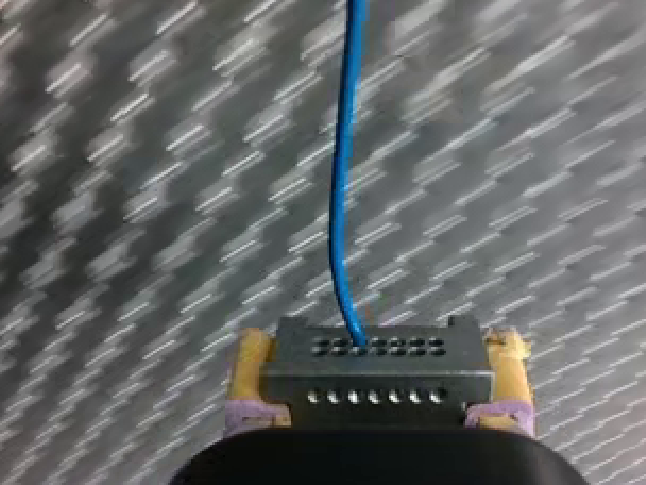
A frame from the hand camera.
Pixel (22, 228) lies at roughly 182 millimetres from the camera.
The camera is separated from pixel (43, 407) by 241 millimetres.
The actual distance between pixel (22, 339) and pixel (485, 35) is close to 169 millimetres.
